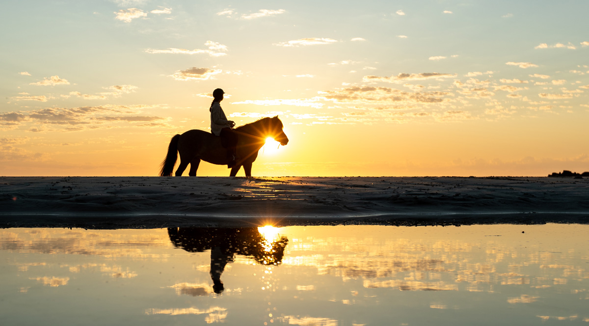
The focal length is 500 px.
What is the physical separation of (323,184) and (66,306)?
14.0 m

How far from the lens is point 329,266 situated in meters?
5.83

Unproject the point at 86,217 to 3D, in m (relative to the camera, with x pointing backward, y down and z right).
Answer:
(-11.88, 1.31, -4.97)

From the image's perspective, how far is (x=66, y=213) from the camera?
12500 millimetres

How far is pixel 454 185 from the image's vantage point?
760 inches

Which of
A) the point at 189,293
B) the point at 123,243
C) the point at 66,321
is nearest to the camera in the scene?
the point at 66,321

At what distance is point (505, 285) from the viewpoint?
4.92 meters

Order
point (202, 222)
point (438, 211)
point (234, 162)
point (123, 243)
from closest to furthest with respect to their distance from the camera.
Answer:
1. point (123, 243)
2. point (202, 222)
3. point (438, 211)
4. point (234, 162)

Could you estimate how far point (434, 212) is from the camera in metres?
13.9

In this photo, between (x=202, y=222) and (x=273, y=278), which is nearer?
(x=273, y=278)

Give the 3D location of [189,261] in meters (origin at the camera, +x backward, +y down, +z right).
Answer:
(-6.04, 1.20, -1.28)

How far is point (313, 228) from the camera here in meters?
10.0

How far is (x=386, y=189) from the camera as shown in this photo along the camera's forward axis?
16984mm

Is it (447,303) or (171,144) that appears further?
(171,144)

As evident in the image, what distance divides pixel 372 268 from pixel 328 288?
110cm

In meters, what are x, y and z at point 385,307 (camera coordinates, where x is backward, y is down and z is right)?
(-4.08, 1.18, 0.74)

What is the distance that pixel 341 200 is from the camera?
14383 mm

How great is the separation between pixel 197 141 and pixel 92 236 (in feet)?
32.5

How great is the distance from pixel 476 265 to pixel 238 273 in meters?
2.85

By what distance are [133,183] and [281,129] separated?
219 inches

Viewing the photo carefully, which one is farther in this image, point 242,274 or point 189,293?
point 242,274

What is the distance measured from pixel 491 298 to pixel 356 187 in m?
13.0

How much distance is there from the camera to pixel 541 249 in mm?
7301
